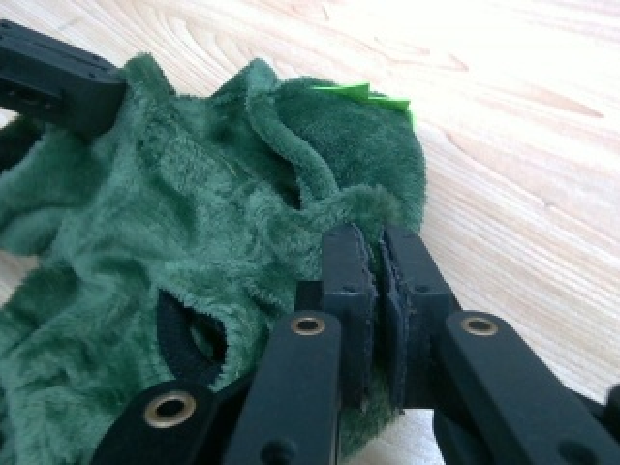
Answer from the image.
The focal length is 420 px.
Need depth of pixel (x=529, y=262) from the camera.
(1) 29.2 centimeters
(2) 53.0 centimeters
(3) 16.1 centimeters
3
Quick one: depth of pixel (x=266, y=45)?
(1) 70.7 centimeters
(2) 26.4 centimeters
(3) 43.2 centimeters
2
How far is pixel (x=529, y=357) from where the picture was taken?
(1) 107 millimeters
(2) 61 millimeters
2
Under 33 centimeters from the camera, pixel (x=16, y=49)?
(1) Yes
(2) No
1
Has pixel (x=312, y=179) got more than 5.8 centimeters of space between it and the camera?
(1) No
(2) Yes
2
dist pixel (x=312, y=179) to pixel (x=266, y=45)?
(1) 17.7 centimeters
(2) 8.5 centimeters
1
